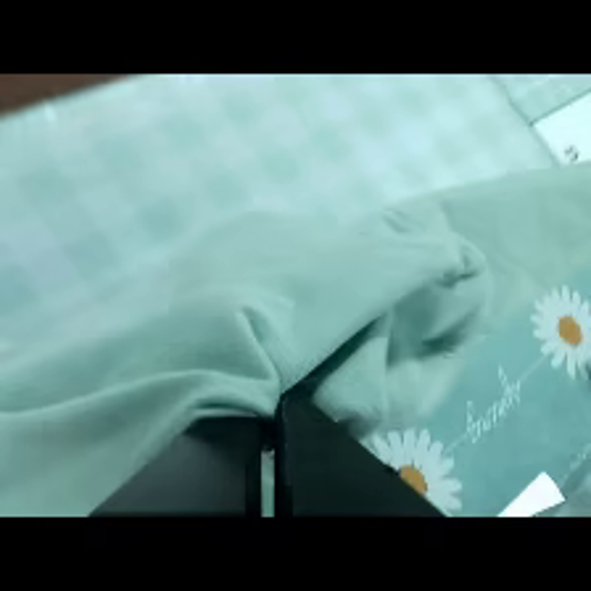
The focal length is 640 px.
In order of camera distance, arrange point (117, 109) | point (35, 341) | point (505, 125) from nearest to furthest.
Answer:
1. point (35, 341)
2. point (117, 109)
3. point (505, 125)

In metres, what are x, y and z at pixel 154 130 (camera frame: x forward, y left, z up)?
(0.606, 0.116, 0.168)

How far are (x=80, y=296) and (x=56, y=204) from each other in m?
0.086

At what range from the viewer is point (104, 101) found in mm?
593

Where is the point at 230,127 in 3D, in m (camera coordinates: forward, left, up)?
(0.644, 0.045, 0.181)

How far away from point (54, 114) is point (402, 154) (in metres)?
0.381

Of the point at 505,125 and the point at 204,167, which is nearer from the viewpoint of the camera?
the point at 204,167

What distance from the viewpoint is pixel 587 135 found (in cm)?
87.4

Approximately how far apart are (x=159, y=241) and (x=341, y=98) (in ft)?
0.963

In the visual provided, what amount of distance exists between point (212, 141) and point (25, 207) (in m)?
0.196

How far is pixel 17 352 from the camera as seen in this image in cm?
49.1

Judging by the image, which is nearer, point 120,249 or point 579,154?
point 120,249

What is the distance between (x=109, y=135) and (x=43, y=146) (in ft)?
0.199

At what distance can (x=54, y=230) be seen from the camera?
0.535 m

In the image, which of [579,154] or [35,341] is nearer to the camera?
[35,341]

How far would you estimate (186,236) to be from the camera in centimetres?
58.3

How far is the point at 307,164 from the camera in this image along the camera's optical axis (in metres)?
0.669

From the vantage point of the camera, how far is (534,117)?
844mm

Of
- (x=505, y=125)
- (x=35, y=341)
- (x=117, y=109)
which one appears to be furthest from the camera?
(x=505, y=125)

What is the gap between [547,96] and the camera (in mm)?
869

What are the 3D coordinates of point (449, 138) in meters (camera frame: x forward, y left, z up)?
(0.769, -0.212, 0.203)

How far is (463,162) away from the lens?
76.5cm

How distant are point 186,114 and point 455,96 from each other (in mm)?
365
